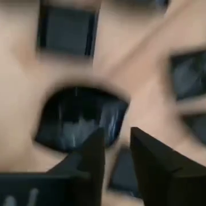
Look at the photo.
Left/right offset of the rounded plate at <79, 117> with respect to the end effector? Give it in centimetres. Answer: 3.5 cm to the left.
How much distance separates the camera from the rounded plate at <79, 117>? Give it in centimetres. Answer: ~20.1 cm.
